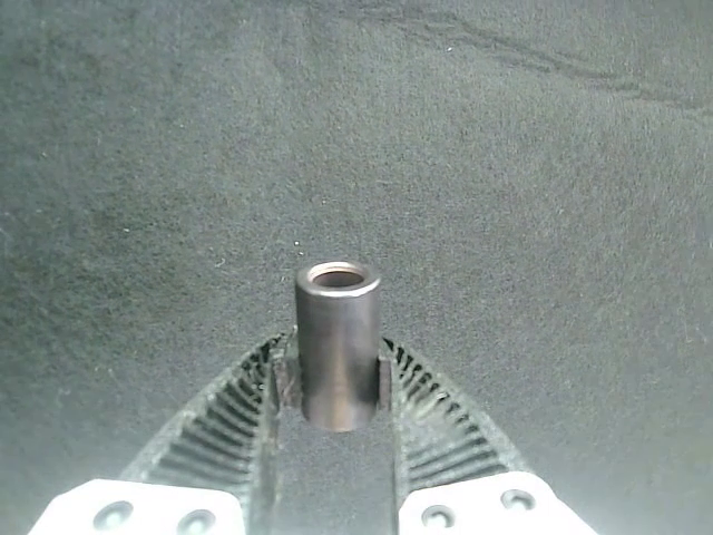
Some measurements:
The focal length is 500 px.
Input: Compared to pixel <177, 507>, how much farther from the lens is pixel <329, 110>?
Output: 125 millimeters.
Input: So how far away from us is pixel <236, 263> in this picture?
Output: 172 millimeters.
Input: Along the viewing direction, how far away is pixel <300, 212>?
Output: 185 millimeters.
